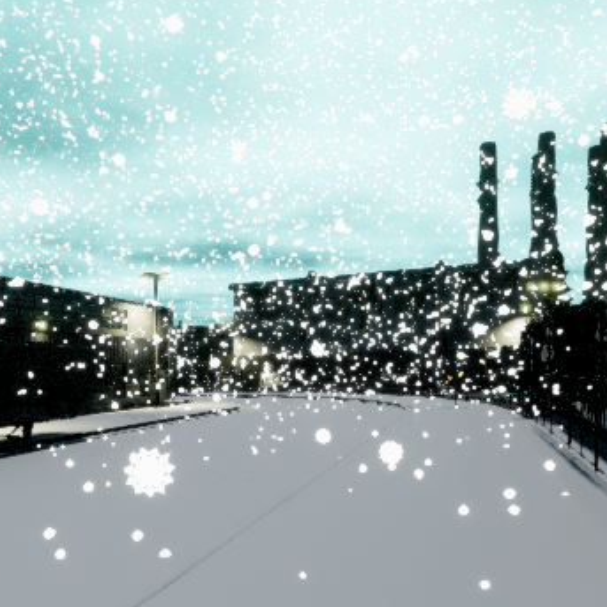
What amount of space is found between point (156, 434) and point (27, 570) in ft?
56.3

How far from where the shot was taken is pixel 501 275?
76754 millimetres

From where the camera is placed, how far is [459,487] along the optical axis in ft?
38.6

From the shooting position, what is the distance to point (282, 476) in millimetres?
14130

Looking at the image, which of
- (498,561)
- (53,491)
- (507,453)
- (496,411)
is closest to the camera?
(498,561)

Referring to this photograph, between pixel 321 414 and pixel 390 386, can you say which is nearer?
pixel 321 414

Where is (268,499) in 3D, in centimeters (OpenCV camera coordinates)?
(-68, 373, 1026)

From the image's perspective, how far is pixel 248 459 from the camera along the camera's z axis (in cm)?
1698

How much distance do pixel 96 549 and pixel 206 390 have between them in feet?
216

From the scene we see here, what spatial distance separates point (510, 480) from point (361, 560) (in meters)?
6.63

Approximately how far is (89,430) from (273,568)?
18.4m

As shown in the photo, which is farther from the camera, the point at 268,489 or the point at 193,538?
the point at 268,489

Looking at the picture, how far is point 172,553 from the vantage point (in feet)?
26.0

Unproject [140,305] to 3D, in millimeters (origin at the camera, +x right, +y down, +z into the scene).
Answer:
(-12646, 300, 42757)

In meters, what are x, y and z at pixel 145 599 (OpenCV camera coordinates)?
(-1.69, 3.19, 5.54)

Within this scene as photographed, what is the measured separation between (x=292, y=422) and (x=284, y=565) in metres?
22.8

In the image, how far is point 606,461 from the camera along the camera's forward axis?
15.8 m

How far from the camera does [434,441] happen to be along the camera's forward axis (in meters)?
19.2

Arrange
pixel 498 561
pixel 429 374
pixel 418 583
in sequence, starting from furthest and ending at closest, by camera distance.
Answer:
pixel 429 374, pixel 498 561, pixel 418 583

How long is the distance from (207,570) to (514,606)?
11.2 feet

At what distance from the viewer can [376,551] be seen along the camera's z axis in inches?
294

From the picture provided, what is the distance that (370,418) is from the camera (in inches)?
1230

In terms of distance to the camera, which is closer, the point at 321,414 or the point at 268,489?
the point at 268,489
